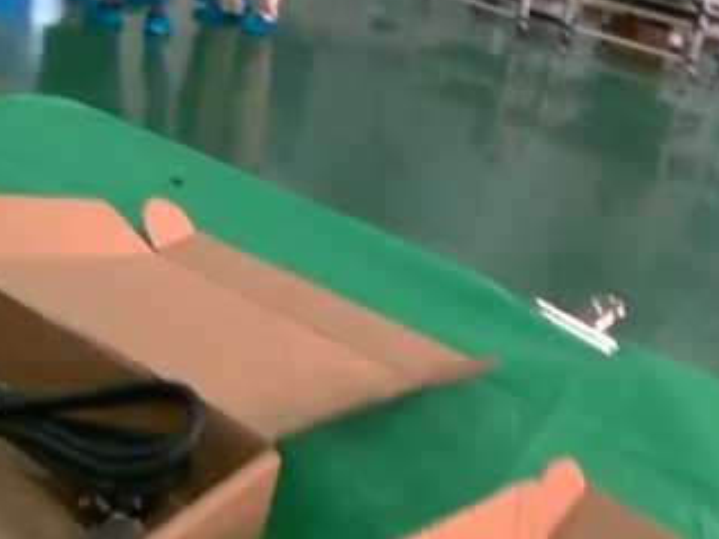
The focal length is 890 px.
The photo places pixel (296, 346) at a depth of fifty-six centimetres.
Pixel (145, 19) lies at roughly four hundred twenty-three centimetres from the camera.
How much farther pixel (336, 278) is than pixel (657, 447) from the camera: fourteen centimetres.
